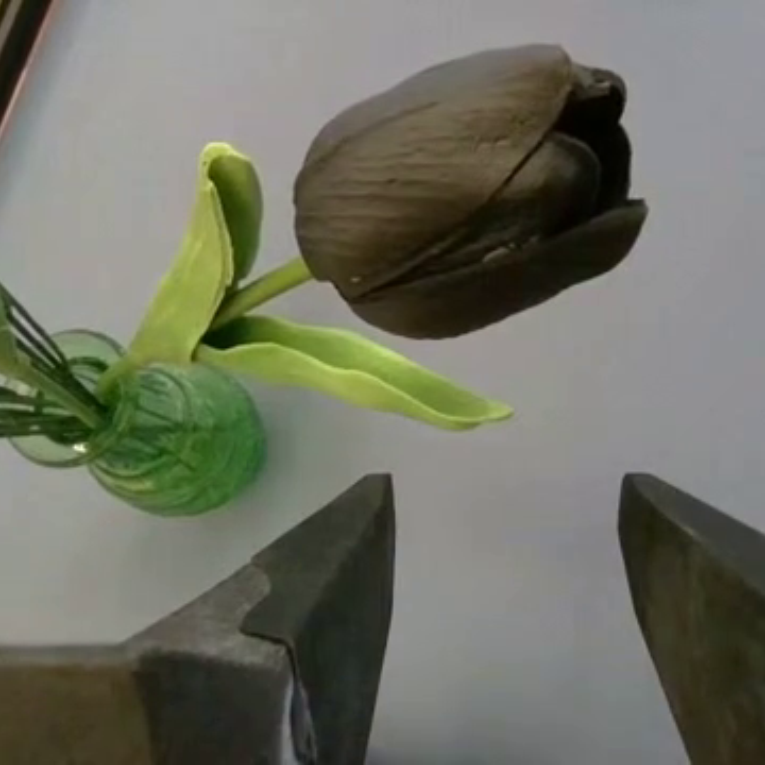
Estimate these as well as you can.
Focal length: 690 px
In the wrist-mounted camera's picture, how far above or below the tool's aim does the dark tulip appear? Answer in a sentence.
Moving 49 mm up aligns it.
